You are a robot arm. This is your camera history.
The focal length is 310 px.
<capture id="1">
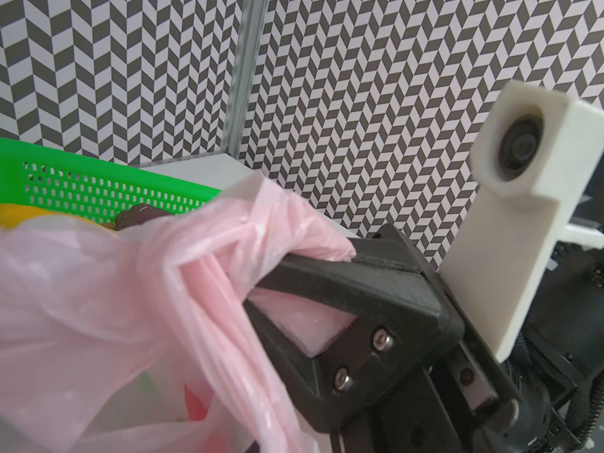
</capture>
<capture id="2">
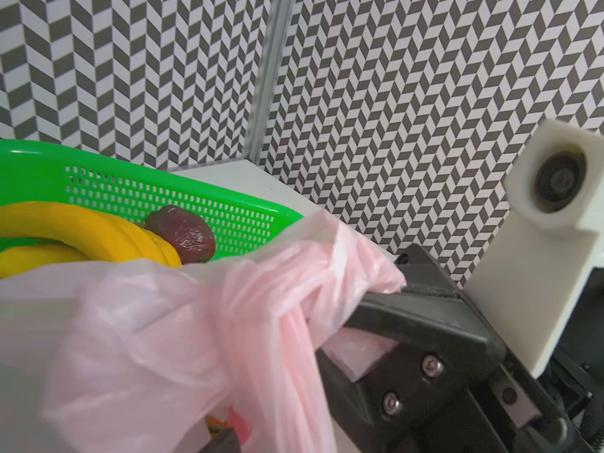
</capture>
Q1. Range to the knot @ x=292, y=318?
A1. ~7.2 centimetres

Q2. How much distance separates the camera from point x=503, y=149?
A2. ~59.2 centimetres

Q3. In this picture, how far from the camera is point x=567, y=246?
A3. ~8.9 centimetres

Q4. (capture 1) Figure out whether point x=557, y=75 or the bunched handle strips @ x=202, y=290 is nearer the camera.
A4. the bunched handle strips @ x=202, y=290

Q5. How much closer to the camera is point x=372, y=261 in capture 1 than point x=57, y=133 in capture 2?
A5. 44.5 centimetres

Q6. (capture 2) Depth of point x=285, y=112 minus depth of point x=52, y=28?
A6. ~34.0 centimetres

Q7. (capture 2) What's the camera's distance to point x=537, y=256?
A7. ~9.9 centimetres

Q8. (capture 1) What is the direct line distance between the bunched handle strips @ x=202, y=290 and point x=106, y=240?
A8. ~3.0 centimetres

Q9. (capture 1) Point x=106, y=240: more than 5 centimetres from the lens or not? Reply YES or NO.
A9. YES

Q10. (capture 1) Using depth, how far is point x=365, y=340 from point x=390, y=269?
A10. ~2.6 centimetres

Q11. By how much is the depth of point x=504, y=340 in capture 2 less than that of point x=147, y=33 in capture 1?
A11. 49.7 centimetres

